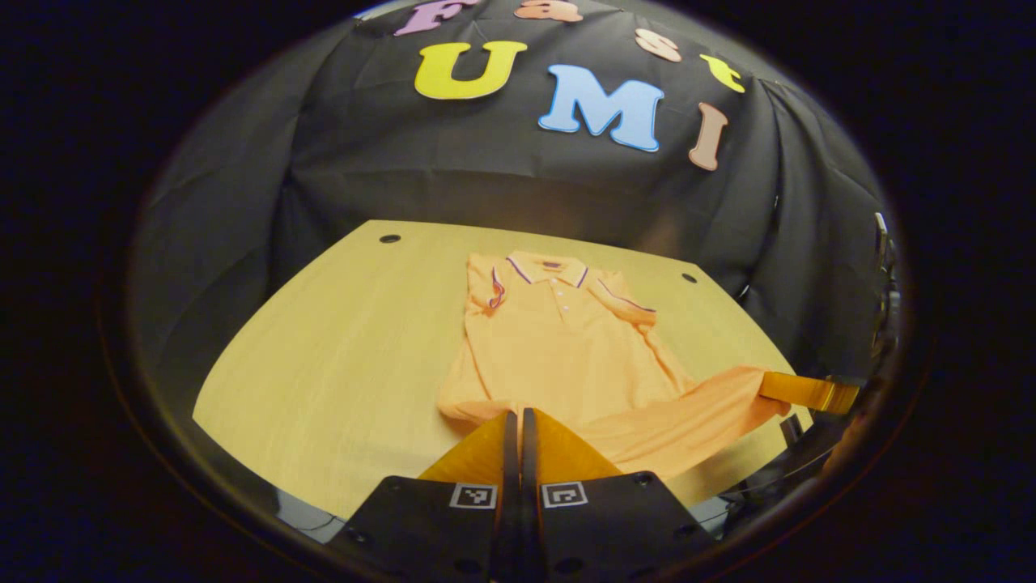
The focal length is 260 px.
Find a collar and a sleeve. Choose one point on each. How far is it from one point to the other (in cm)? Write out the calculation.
Collar: at (537, 268), depth ~ 59.0 cm
Sleeve: at (609, 288), depth ~ 52.9 cm
Gap in the image plane ~ 16.0 cm
Depth gap = 59.0 - 52.9 = 6.1 cm
Straight-line distance = sqrt(gap in the image plane**2 + depth gap**2) = sqrt(16.0**2 + 6.1**2) = 17.1 cm
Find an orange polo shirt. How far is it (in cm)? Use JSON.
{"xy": [566, 355], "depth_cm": 37.3}
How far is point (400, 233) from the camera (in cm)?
69.3
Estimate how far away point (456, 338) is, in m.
0.375
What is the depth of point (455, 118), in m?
0.582
